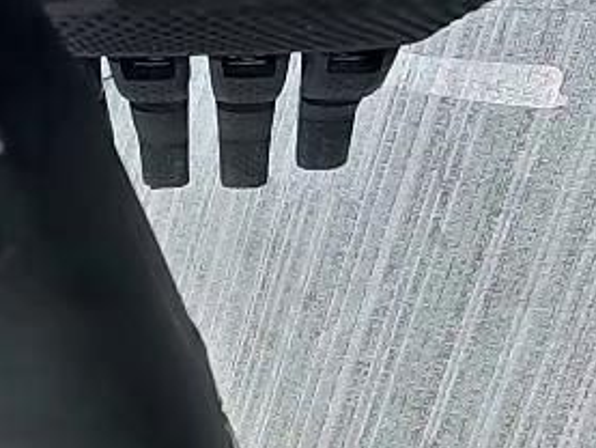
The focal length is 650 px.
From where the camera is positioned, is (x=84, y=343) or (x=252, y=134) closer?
(x=84, y=343)

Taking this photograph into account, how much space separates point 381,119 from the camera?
76.5 centimetres

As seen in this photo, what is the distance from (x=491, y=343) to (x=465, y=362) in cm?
3.3

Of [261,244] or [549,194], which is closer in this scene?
[549,194]

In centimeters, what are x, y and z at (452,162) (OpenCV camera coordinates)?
(15.9, -6.3, 70.8)

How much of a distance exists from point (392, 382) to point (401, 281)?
11.0 cm

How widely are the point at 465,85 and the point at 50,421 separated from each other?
705mm

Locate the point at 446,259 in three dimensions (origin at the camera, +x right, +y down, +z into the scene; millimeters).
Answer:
(151, 38, 699)

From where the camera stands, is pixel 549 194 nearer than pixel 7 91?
No

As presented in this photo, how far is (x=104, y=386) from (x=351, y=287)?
0.716 meters

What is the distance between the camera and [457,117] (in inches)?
27.99

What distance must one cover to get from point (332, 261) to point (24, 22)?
735 millimetres

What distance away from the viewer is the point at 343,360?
0.757 m

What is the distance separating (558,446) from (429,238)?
0.750ft

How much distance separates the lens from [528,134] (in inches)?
26.22

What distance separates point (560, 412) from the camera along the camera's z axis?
0.619 metres

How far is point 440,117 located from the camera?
0.723 meters

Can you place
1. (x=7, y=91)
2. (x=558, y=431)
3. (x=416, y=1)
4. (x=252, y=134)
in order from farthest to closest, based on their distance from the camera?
(x=558, y=431)
(x=252, y=134)
(x=416, y=1)
(x=7, y=91)

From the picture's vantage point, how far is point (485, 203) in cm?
68.3

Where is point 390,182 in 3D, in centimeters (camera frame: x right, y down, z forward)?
(10.2, -4.6, 74.8)

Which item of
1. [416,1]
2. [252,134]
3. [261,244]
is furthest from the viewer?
[261,244]

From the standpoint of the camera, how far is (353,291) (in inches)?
29.90

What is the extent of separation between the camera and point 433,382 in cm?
69.3
